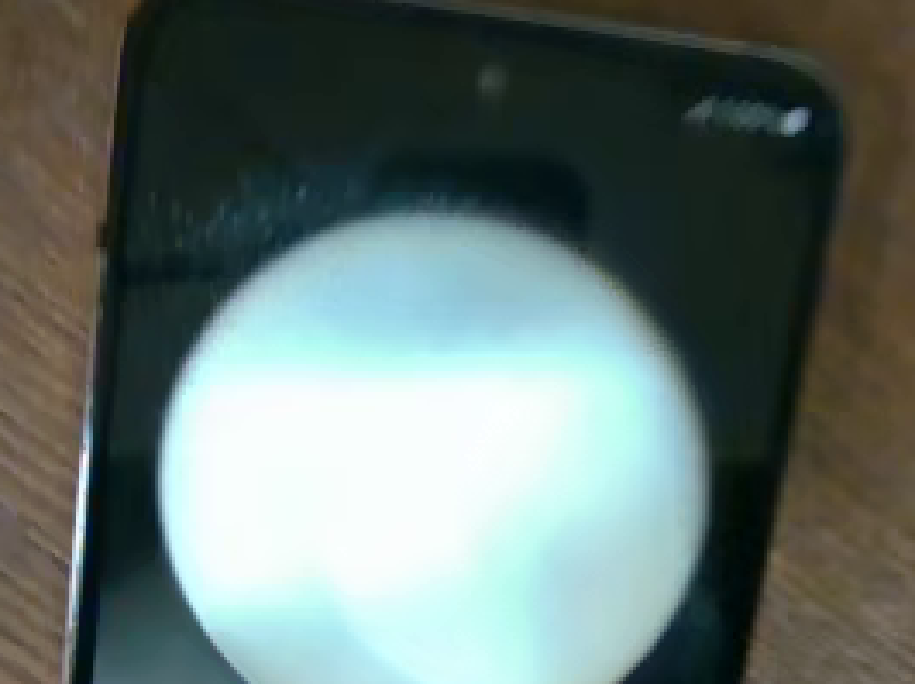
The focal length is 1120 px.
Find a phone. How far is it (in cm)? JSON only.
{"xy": [469, 211], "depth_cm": 11.6}
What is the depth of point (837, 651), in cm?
13.2
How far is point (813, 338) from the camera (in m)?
0.13
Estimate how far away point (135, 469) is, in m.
0.12
